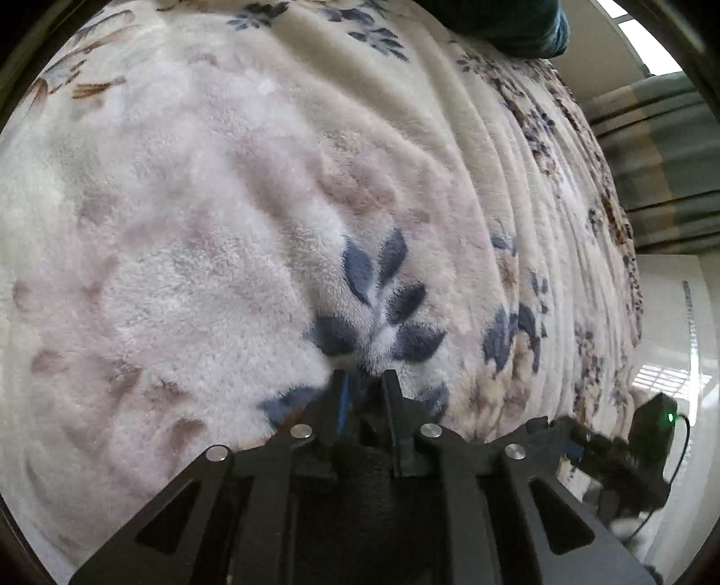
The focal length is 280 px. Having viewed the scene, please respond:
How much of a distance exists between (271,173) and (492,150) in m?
0.173

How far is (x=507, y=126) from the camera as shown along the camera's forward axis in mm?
200

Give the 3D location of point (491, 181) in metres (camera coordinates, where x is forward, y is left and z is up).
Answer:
(0.165, -0.090, 0.086)

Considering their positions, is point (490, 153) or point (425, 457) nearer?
point (425, 457)

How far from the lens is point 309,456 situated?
2.85 inches

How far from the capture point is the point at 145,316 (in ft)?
0.230

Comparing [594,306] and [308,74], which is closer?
[308,74]

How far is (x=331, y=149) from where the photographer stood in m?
0.107

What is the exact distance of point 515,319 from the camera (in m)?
0.167

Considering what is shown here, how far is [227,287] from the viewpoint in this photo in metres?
0.086

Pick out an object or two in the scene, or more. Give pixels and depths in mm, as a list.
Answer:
- fluffy floral blanket (270, 189): 94 mm

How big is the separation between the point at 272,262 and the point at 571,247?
0.325 meters

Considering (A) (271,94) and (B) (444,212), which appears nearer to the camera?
(A) (271,94)

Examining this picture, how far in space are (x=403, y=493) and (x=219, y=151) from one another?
0.133m

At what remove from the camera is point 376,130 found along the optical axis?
0.396 ft

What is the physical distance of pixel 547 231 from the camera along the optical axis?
0.698ft

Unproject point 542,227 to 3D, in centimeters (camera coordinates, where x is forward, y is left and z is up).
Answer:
(20.7, -16.4, 7.1)

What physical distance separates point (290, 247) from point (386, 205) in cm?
4.9
